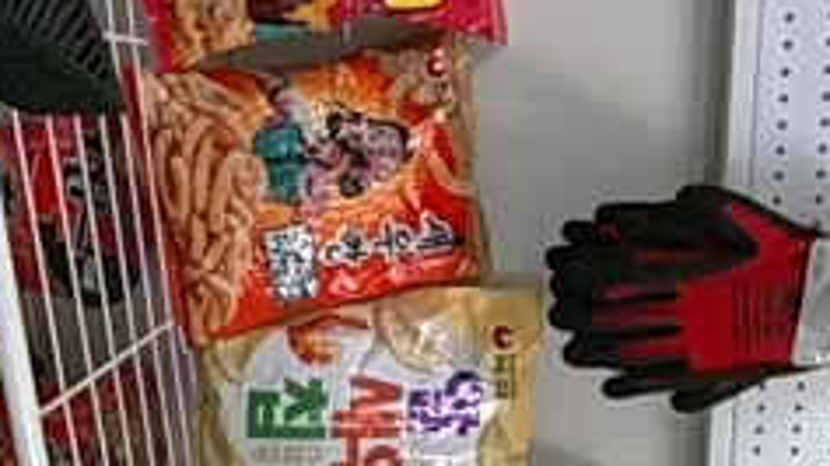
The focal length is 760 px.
What would you say the width of the orange snack bag at (313, 159) is? Tell me briefly.
Answer:
The orange snack bag at (313, 159): about 198 mm.
camera to the orange snack bag at (313, 159) distance pls
Answer in a sentence.
Answer:
It's about 460 mm away.
